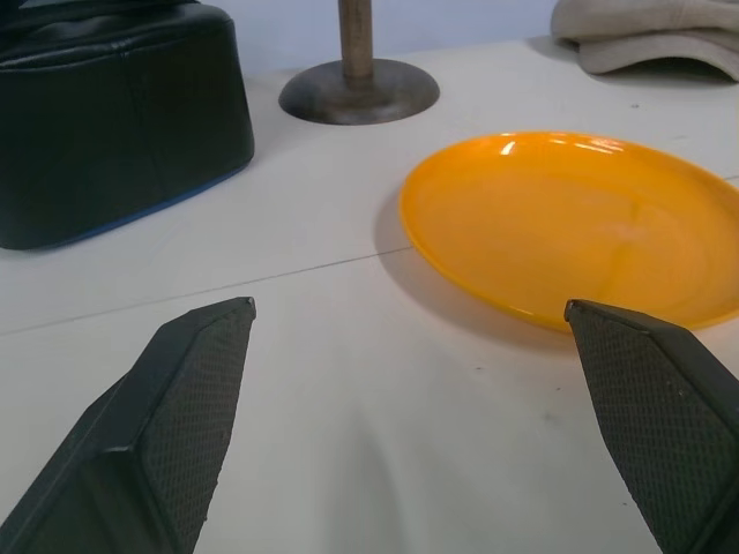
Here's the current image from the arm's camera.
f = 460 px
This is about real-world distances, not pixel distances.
Straight-line distance, the spot at (194, 478) to the spot at (335, 117): 0.37 m.
From the lens, the spot at (722, 407) is about 0.06 m away.
Taking depth into account, the spot at (441, 357) and the spot at (427, 518) are 0.07 m apart.
In camera coordinates, the spot at (441, 357) has a depth of 0.20 m.
The straight-line distance between the spot at (231, 149) and the spot at (695, 171) is 0.31 m.
By my estimate, the spot at (231, 149) is 0.33 m from the camera.
Between the spot at (695, 171) and the spot at (194, 478), the greater distance from the camera belongs to the spot at (695, 171).
